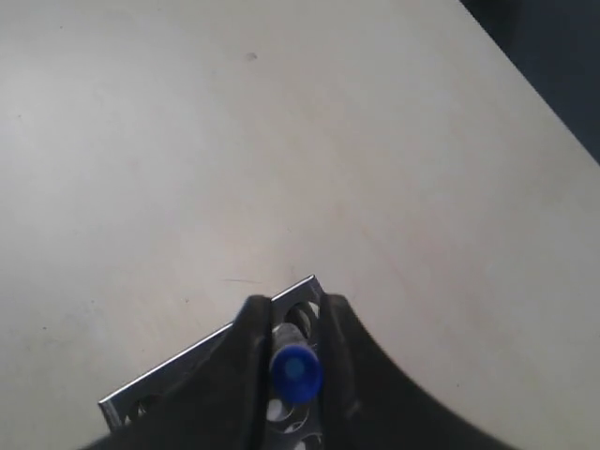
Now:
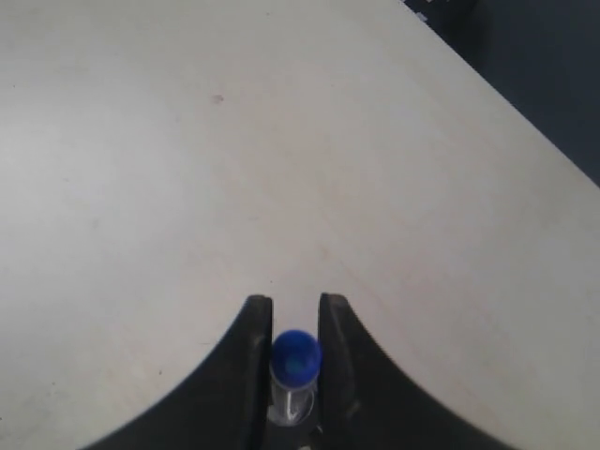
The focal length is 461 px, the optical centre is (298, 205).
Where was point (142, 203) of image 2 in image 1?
[176, 150]
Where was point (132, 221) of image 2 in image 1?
[167, 165]
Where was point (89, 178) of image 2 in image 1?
[129, 122]
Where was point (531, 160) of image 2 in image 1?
[544, 140]
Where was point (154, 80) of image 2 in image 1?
[193, 33]
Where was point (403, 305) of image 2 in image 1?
[409, 263]
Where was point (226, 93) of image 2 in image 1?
[260, 51]
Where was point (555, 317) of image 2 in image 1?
[548, 286]
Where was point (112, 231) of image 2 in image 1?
[148, 172]
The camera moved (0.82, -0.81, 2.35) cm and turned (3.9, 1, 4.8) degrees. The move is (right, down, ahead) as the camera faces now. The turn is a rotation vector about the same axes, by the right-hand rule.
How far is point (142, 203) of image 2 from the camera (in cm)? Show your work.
In image 1: (176, 150)
Lens distortion: small
With the camera's turn undone = (176, 150) rotated by (-3.9, -1, -4.8) degrees = (165, 192)
Shift in x = 165 − 142 = 23 px
Pixels from centre = 165 − 298 = -133 px
Depth = (focal length × move right − pixels from centre × move ahead) / shift = (461 × 0.82 − (-133) × 2.35) / 23 = (378.02 − (-312.55)) / 23 = 690.57 / 23 = 30.0 cm
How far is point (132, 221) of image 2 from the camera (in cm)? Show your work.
In image 1: (167, 165)
Lens distortion: small
With the camera's turn undone = (167, 165) rotated by (-3.9, -1, -4.8) degrees = (157, 208)
Shift in x = 157 − 132 = 25 px
Pixels from centre = 157 − 298 = -141 px
Depth = (focal length × move right − pixels from centre × move ahead) / shift = (461 × 0.82 − (-141) × 2.35) / 25 = (378.02 − (-331.35)) / 25 = 709.37 / 25 = 28.4 cm
